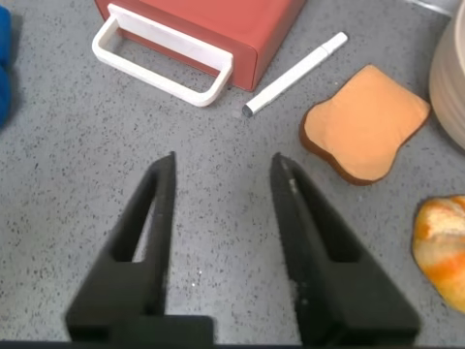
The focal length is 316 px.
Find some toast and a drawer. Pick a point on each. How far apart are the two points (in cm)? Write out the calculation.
Toast: pixel (364, 122), depth ≈ 31.1 cm
Drawer: pixel (201, 23), depth ≈ 28.9 cm
Difference in the image plane ≈ 18.4 cm
Depth difference = 31.1 - 28.9 = 2.2 cm
Distance = √(difference in the image plane² + depth difference²) = √(18.4² + 2.2²) = 18.5 cm
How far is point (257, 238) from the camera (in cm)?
30.9
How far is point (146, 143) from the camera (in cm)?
34.6
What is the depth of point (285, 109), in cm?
34.6
